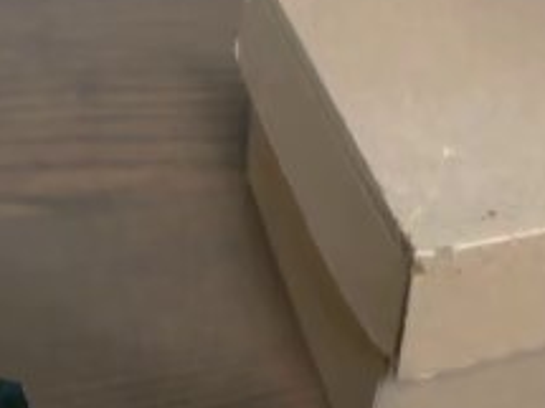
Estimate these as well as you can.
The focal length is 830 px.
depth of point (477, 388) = 9.4 inches
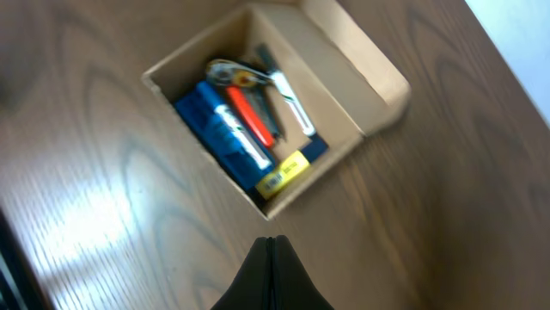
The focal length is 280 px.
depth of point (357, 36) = 15.3 inches
